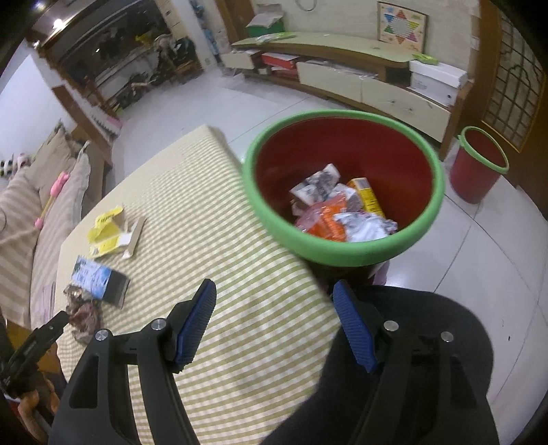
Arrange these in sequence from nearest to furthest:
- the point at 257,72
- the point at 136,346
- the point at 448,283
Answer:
the point at 136,346 → the point at 448,283 → the point at 257,72

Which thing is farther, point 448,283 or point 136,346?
point 448,283

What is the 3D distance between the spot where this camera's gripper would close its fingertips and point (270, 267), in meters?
0.085

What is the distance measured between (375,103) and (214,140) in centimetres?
93.4

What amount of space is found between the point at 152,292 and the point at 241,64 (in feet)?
5.797

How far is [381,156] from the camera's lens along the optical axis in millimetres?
310

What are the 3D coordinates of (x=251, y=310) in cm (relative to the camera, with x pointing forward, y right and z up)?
(19.7, -2.3, -7.8)

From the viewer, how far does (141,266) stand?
25.4 centimetres

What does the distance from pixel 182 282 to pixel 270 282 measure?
0.351 feet

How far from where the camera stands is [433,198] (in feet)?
0.560

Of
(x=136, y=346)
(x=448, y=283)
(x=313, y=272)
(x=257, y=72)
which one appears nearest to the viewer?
(x=136, y=346)

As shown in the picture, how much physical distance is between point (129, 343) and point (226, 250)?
0.176 metres

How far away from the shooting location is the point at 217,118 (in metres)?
1.315

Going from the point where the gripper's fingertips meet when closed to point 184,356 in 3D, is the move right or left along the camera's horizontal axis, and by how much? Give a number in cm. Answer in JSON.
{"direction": "left", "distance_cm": 3.6}

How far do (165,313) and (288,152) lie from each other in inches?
11.33

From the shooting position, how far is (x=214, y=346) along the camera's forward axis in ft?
0.606

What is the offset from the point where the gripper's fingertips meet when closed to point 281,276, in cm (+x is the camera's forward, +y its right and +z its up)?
(7.8, 0.6, -0.9)

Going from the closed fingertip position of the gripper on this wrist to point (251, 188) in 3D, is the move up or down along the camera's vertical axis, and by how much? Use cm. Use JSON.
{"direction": "up", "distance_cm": 8.3}

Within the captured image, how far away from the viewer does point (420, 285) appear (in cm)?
55.0

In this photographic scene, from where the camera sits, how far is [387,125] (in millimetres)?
258

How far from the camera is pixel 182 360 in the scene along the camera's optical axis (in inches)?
2.51

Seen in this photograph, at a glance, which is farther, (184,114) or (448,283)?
(184,114)

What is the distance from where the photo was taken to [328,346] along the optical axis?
0.540 ft

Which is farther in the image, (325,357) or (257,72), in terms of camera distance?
(257,72)

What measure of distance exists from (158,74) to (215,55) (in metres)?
1.615

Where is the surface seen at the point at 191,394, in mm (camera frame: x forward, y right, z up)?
(161, -89, -174)

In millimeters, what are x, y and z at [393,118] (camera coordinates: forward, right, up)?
(838, 607, 575)
